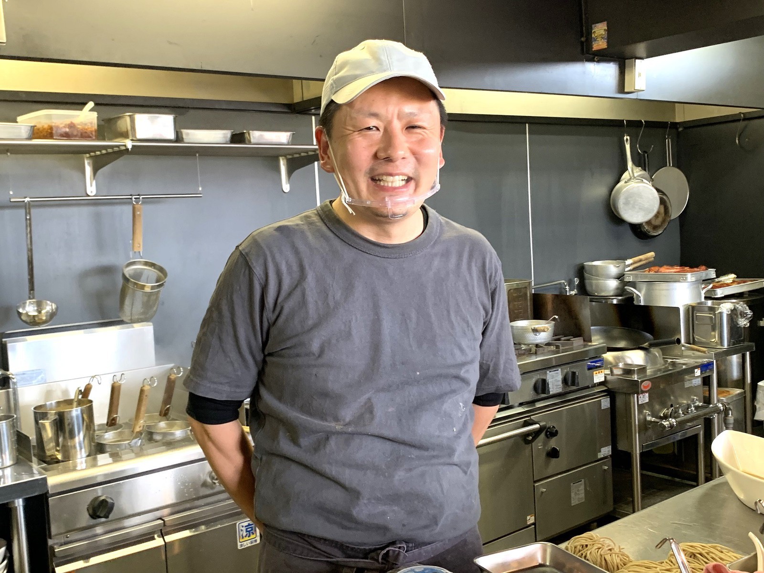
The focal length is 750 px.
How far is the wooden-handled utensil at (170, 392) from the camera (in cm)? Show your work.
Edges: (176, 368), (162, 416)
Real span ~ 17.4 cm
Apparent span = sqrt((176 - 162)**2 + (416 - 368)**2) = 50 px
Depth = focal length * real span / apparent span = 750 * 17.4 / 50 = 261.0 cm
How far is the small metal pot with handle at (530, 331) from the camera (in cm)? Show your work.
Edges: (510, 323), (557, 318)
Real span ~ 21.9 cm
Apparent span = sqrt((557 - 510)**2 + (323 - 318)**2) = 47 px
Depth = focal length * real span / apparent span = 750 * 21.9 / 47 = 349.5 cm
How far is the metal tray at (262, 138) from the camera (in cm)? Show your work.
Edges: (231, 136), (291, 138)
Real span ~ 22.2 cm
Apparent span = sqrt((291 - 231)**2 + (138 - 136)**2) = 60 px
Depth = focal length * real span / apparent span = 750 * 22.2 / 60 = 277.5 cm
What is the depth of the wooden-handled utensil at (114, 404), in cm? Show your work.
Edges: (117, 381), (111, 426)
Real span ~ 15.2 cm
Apparent span = sqrt((117 - 111)**2 + (426 - 381)**2) = 45 px
Depth = focal length * real span / apparent span = 750 * 15.2 / 45 = 253.3 cm
